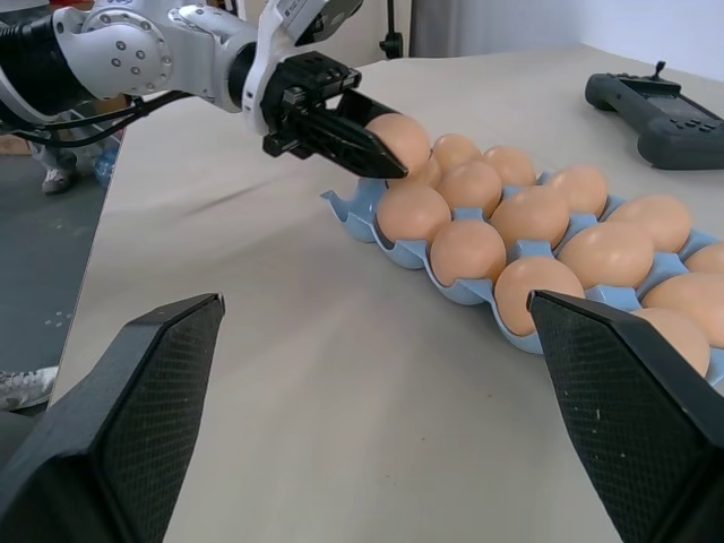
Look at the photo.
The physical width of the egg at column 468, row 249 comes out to 4 cm.
